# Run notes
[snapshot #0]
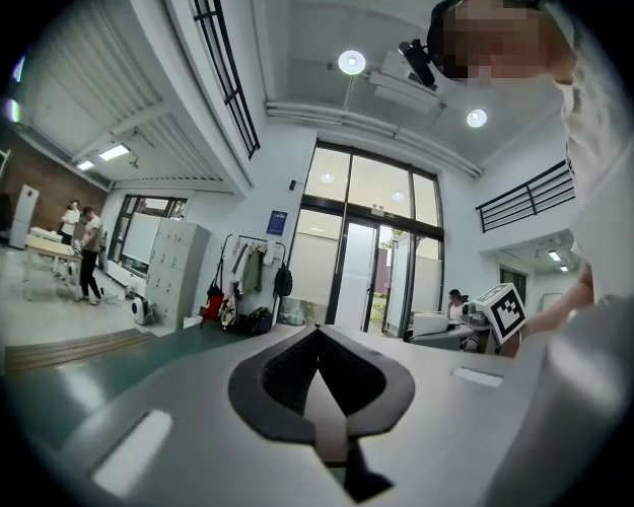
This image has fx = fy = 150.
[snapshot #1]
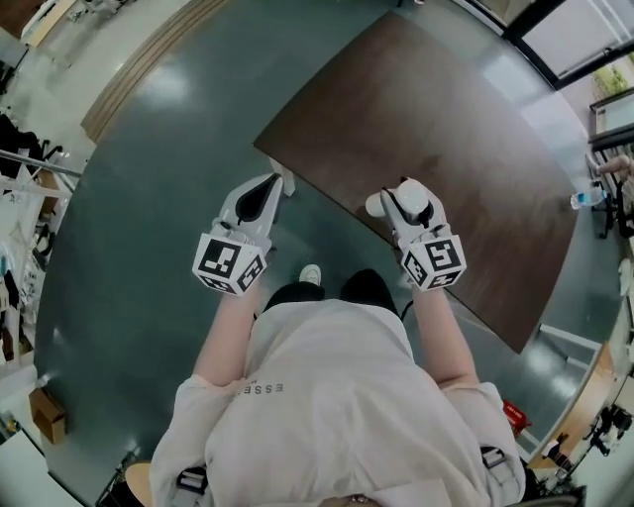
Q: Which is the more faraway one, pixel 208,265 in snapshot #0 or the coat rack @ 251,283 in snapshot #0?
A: Out of pixel 208,265 in snapshot #0 and the coat rack @ 251,283 in snapshot #0, the one further from the camera is pixel 208,265 in snapshot #0.
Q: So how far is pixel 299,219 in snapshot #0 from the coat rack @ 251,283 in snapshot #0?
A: Pixel 299,219 in snapshot #0 and the coat rack @ 251,283 in snapshot #0 sit about 156 centimetres from each other.
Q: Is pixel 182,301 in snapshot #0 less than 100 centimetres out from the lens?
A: Nope.
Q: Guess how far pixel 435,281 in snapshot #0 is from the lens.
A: The depth of pixel 435,281 in snapshot #0 is 298 centimetres.
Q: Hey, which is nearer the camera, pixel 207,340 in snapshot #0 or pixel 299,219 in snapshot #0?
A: Looking at pixel 207,340 in snapshot #0 and pixel 299,219 in snapshot #0, the camera sits closer to pixel 207,340 in snapshot #0.
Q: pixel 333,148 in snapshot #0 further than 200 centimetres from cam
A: Yep.
